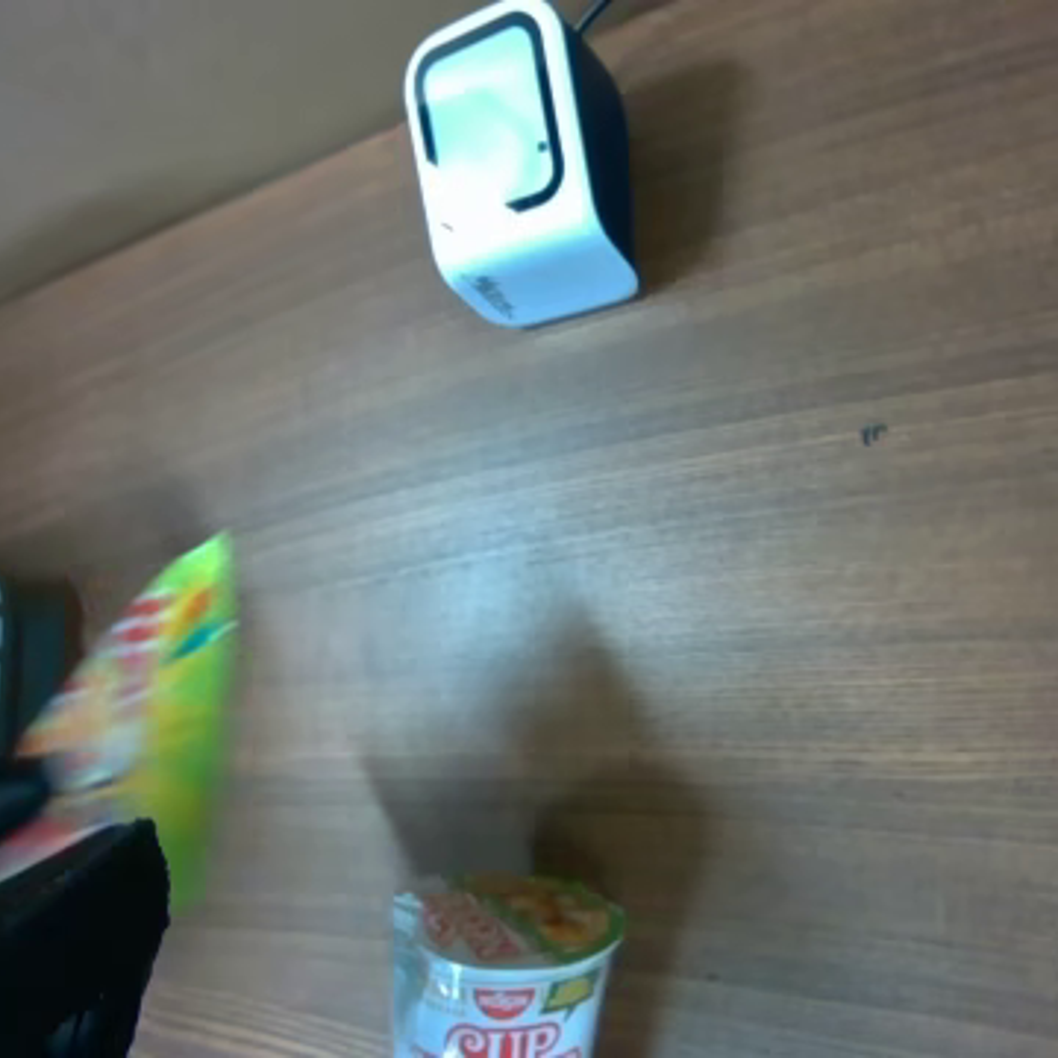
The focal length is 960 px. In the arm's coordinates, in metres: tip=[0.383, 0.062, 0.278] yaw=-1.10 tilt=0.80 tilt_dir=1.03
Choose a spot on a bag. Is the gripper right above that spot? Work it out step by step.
Bag: pixel (160, 706)
Spot straight below the gripper: (1004, 781)
Offset right in the picture ≈ -0.267 m
Offset up in the picture ≈ 0.025 m
Picture right, in the arm's axes = (cos(yaw), sin(yaw)) = (cos(-1.10), sin(-1.10)) = (0.454, -0.891)
Picture up, in the arm's axes = (-sin(yaw), cos(yaw)) = (0.891, 0.454)
Move = offset right × picture right + offset up × picture up = -0.267 × (0.454, -0.891) + 0.025 × (0.891, 0.454) = (-0.099, 0.249) m
Goal = tip + move = (0.383, 0.062) + (-0.099, 0.249) = (0.284, 0.311) m
Length of the move = √((-0.099)² + 0.249²) = 0.268 m
Lined up (within 0.02 m)? 0.268 ≥ 0.02, so no
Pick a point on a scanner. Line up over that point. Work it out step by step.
Scanner: pixel (521, 163)
Spot straight below the gripper: (1004, 781)
Offset right in the picture ≈ -0.170 m
Offset up in the picture ≈ 0.263 m
Picture right, in the arm's axes = (cos(yaw), sin(yaw)) = (cos(-1.10), sin(-1.10)) = (0.454, -0.891)
Picture up, in the arm's axes = (-sin(yaw), cos(yaw)) = (0.891, 0.454)
Move = offset right × picture right + offset up × picture up = -0.170 × (0.454, -0.891) + 0.263 × (0.891, 0.454) = (0.157, 0.271) m
Goal = tip + move = (0.383, 0.062) + (0.157, 0.271) = (0.540, 0.333) m
Length of the move = √(0.157² + 0.271²) = 0.313 m
Lined up before the move (within 0.02 m)? 0.313 ≥ 0.02, so no
